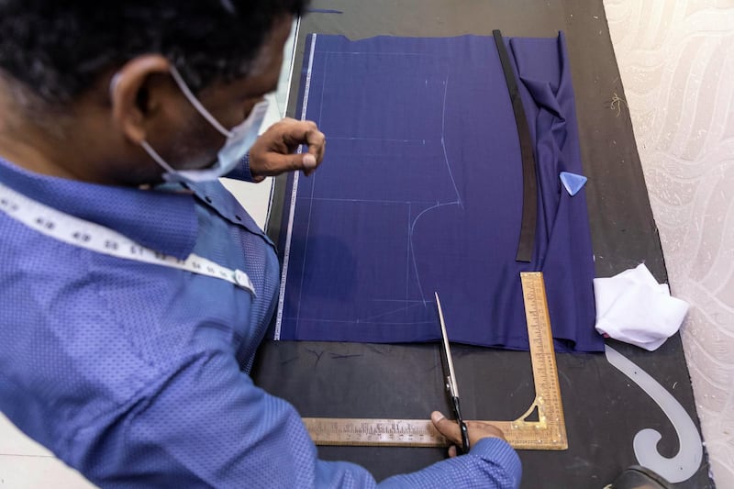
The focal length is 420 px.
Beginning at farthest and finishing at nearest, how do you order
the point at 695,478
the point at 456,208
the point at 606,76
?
the point at 606,76 → the point at 456,208 → the point at 695,478

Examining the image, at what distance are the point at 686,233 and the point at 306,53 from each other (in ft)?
4.15

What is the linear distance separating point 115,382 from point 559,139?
4.19 feet

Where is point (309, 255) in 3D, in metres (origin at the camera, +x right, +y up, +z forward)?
(-0.15, -0.03, 1.11)

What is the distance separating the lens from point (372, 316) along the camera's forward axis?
1.03 metres

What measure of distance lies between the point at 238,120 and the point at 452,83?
1.07 metres

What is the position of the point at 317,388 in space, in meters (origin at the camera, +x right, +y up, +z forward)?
(-0.11, -0.33, 0.95)

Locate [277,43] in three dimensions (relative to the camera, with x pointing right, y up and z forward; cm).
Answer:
(-9, 20, 42)

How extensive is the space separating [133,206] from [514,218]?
94 cm

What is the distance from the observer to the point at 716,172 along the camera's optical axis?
0.95 metres

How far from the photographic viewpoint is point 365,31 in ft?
5.06

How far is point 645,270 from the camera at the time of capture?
1.06m

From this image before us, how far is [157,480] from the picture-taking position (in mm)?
496

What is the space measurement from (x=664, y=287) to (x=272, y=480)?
3.31ft

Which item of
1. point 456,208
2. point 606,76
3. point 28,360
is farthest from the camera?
point 606,76

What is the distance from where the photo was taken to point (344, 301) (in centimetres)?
105

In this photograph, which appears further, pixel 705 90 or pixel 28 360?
pixel 705 90

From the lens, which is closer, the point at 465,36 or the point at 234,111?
the point at 234,111

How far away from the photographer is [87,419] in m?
0.44

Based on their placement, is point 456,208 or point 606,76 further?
point 606,76

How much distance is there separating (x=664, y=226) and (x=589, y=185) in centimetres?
21

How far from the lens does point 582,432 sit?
0.90 meters

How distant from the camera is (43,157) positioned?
1.51 feet
